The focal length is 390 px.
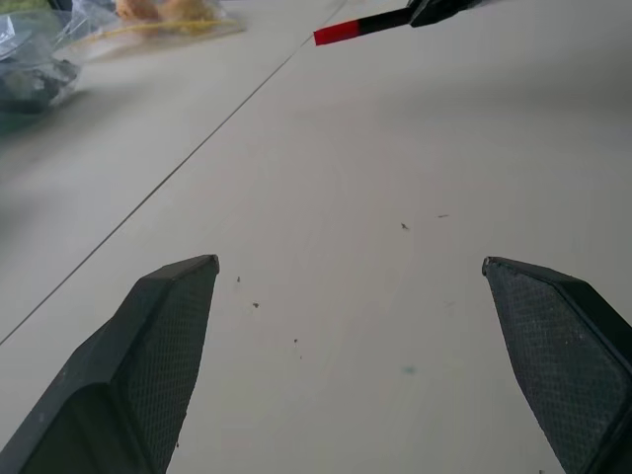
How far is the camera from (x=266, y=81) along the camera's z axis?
35.4 centimetres

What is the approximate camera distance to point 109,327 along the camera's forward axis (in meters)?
0.07

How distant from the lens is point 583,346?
6.6 cm

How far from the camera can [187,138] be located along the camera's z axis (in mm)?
298

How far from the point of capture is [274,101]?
32.0 centimetres

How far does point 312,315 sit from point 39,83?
0.38m

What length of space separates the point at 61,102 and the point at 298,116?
27.8 cm

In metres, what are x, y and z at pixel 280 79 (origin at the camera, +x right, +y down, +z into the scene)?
(-0.031, -0.143, 0.347)

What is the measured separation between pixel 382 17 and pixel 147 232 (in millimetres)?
215

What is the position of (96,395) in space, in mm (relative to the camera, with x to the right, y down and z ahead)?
(-32, 23, 57)

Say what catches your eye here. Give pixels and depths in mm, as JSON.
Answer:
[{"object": "marker", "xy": [390, 20], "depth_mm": 270}]

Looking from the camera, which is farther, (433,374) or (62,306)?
(62,306)

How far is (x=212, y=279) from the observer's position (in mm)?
98

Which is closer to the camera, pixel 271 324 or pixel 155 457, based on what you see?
pixel 155 457

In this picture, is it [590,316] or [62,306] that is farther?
[62,306]

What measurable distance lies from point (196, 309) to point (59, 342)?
0.14m

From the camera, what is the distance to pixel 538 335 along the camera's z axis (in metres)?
0.08

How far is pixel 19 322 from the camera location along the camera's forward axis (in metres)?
0.19
